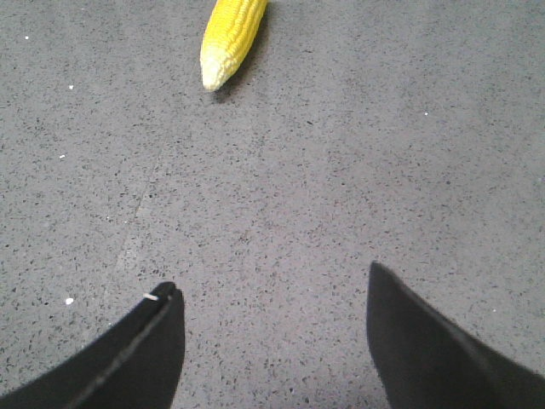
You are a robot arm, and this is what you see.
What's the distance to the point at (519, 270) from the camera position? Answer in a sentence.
The picture puts the point at (519, 270) at a depth of 11.2 inches.

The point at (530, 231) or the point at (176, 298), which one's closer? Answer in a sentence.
Between the point at (176, 298) and the point at (530, 231), the one closer to the camera is the point at (176, 298).

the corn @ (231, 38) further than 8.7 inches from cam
Yes.

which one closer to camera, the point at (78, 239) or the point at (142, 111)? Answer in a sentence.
Of the point at (78, 239) and the point at (142, 111), nearest the camera position is the point at (78, 239).

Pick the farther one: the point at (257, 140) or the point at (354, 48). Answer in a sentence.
Seen from the camera, of the point at (257, 140) and the point at (354, 48) the further one is the point at (354, 48).

